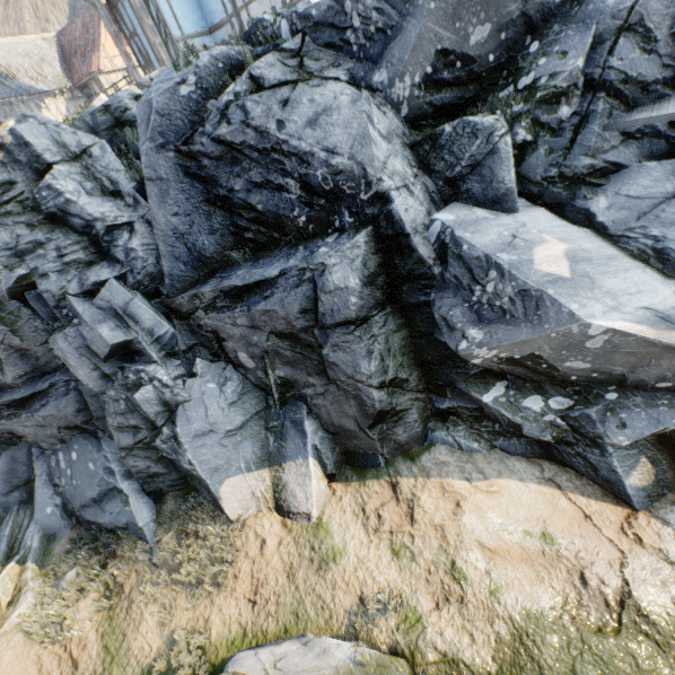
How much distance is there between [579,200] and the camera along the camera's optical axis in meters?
7.10

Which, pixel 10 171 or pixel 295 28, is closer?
pixel 295 28

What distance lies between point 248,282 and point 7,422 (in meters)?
7.08

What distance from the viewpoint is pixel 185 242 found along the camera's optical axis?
24.4 feet

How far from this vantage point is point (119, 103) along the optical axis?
799 centimetres

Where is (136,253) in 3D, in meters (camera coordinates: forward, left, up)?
(7.37, 4.05, 1.69)

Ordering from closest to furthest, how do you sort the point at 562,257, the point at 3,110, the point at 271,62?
the point at 562,257
the point at 271,62
the point at 3,110

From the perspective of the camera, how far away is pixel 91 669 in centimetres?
656

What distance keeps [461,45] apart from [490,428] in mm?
7226

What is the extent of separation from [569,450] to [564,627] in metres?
2.93

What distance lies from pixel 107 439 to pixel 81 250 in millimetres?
4421

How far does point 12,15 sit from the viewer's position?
73.3m

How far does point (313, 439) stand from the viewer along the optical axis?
752 centimetres

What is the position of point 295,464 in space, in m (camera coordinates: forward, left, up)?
(7.48, 0.87, -2.63)

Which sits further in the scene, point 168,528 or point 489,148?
point 168,528

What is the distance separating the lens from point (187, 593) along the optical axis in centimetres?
686

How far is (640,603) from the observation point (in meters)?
5.39

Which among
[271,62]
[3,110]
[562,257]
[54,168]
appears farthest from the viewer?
[3,110]

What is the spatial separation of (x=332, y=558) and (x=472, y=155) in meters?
7.77

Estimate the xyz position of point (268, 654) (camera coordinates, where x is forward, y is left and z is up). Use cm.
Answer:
(585, 112, -513)

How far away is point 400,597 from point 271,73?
30.0 feet

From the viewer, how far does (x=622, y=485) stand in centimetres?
654

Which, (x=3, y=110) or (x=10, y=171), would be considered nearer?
(x=10, y=171)
